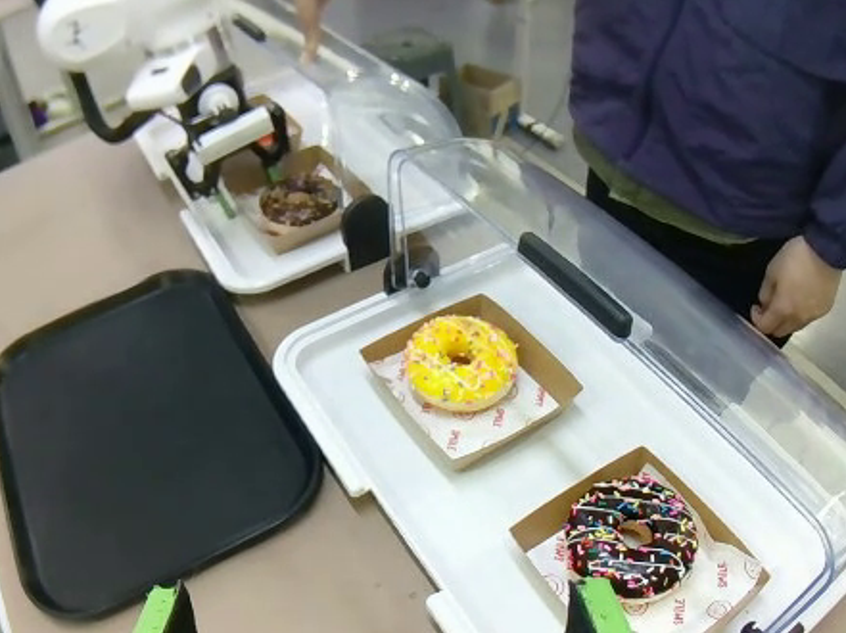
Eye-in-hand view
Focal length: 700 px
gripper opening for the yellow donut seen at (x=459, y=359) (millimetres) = 90
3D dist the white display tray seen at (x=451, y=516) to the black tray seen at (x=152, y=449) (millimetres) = 270
